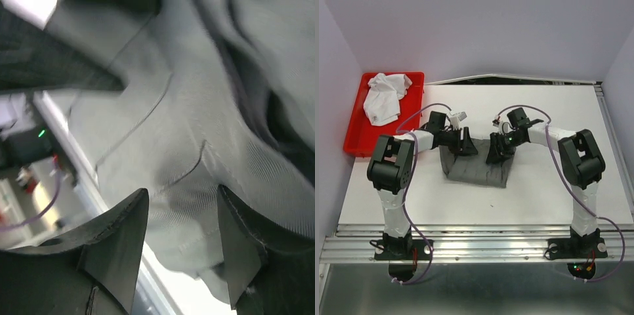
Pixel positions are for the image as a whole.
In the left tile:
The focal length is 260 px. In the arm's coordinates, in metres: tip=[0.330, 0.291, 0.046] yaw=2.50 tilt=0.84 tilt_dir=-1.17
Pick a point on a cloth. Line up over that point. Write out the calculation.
Cloth: at (181, 210)
Spot straight below the gripper: (191, 188)
Offset right in the image ≈ -0.007 m
Offset up in the image ≈ -0.019 m
Image right, in the arm's axes = (cos(yaw), sin(yaw)) = (cos(2.50), sin(2.50)) = (-0.801, 0.598)
Image up, in the arm's axes = (-sin(yaw), cos(yaw)) = (-0.598, -0.801)
Move = offset right × image right + offset up × image up = -0.007 × (-0.801, 0.598) + (-0.019) × (-0.598, -0.801) = (0.017, 0.011) m
Goal = tip + move = (0.330, 0.291) + (0.017, 0.011) = (0.347, 0.302) m
Distance to move = √(0.017² + 0.011²) = 0.02025 m
Lined up before moving (within 0.02 m)? 0.02025 ≥ 0.02, so no
